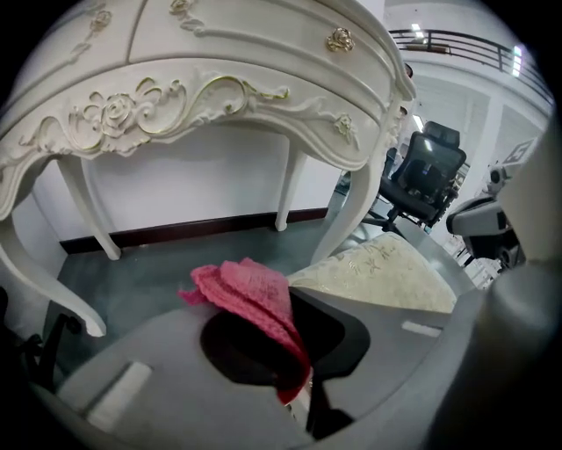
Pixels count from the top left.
### What is the depth value of the point at column 327, row 104?
0.125 metres

### In this picture, how far from the camera is the point at column 208, row 184?
0.547 metres

### Using depth, how far is the point at column 208, row 184 from the point at column 352, row 315?
0.648 metres

### Judging from the image, how far is the point at column 194, row 264 from the point at column 327, row 104?
0.722 metres

